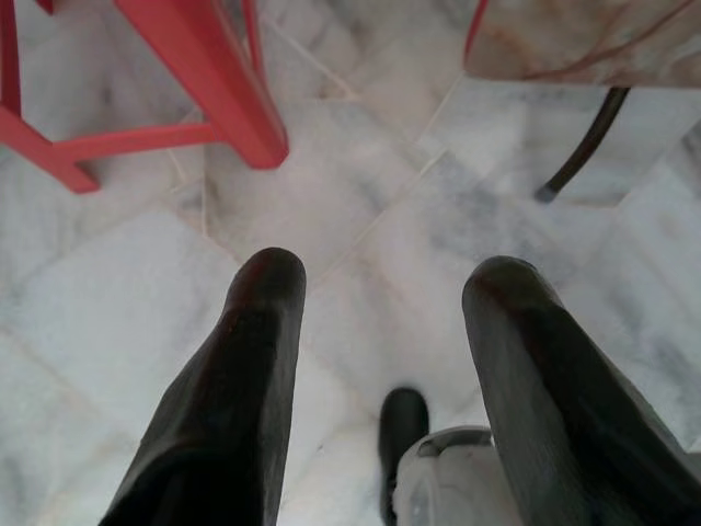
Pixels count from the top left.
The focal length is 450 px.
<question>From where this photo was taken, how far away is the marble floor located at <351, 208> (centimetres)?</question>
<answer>That's 67 centimetres.</answer>
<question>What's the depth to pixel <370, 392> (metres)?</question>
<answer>It's 0.64 metres away.</answer>
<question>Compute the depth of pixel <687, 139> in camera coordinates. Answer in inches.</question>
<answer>Roughly 27 inches.</answer>
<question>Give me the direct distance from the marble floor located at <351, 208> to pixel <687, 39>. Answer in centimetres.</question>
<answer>Roughly 43 centimetres in a straight line.</answer>
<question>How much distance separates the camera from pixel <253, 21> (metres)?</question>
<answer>That's 0.58 metres.</answer>
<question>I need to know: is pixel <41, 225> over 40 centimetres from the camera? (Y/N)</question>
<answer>Y</answer>
